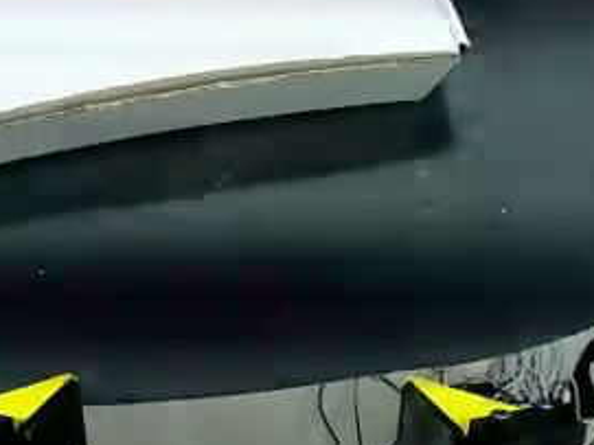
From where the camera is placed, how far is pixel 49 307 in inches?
5.71

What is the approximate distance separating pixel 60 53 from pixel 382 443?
36.13 inches

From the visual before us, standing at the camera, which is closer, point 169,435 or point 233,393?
point 233,393

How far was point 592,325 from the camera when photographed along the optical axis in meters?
0.182

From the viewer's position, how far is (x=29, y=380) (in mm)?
139

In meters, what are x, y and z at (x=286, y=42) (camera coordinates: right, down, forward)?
(-0.003, -0.056, 0.136)

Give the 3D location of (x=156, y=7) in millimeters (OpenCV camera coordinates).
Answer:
(-43, -69, 131)

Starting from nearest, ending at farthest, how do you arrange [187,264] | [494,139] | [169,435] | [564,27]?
[187,264], [494,139], [564,27], [169,435]

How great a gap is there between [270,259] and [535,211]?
0.118 m

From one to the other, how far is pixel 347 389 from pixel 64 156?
81.6cm

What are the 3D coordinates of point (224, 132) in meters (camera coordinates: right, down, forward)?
(-0.026, -0.033, 0.167)

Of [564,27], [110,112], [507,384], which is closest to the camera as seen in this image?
[110,112]

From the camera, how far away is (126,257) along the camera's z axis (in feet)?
0.502

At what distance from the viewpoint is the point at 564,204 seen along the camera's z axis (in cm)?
18.8

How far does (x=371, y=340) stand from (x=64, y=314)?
110 mm

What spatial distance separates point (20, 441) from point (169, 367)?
0.081 m

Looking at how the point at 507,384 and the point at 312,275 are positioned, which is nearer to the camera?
the point at 312,275

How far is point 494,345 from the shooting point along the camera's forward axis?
0.556 feet

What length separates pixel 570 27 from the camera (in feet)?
0.702

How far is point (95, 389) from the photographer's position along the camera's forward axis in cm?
14.3

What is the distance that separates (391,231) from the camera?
17.0cm

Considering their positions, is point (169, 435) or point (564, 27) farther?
point (169, 435)

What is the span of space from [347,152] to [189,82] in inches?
2.65
